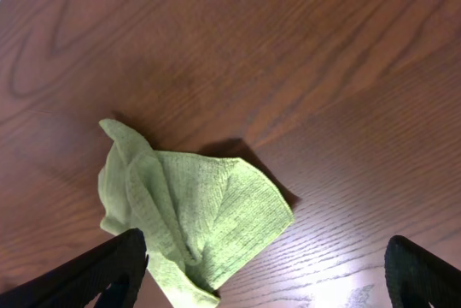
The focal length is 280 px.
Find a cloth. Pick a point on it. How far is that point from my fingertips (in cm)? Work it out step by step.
Where the fingertips would meet: at (264, 254), depth ≈ 9.5 cm
Cloth: at (205, 205), depth ≈ 29.8 cm
Ahead = object depth − fingertip depth = 29.8 − 9.5 = 20.3 cm
Right of the fingertips ≈ -6.4 cm
Down from the fingertips ≈ 2.2 cm
Straight-line distance = √(ahead² + right² + down²) = √(20.3² + (-6.4)² + 2.2²) = 21.4 cm
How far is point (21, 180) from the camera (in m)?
0.432
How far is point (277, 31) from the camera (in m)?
0.267
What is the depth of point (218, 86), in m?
0.297
